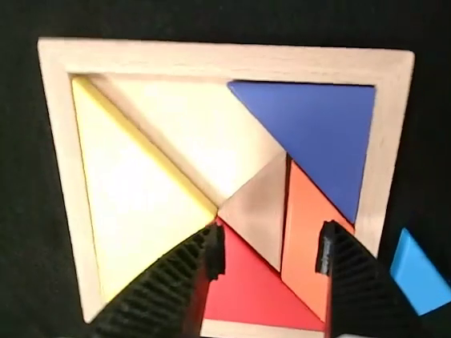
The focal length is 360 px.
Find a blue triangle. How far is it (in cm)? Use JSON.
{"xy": [419, 279], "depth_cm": 14.8}
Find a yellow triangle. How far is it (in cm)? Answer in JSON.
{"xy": [146, 207], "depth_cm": 14.9}
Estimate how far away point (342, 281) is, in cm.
10.0
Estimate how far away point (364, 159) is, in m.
0.132
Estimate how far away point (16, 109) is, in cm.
13.9
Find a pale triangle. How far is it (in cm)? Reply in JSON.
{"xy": [253, 211], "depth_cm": 14.5}
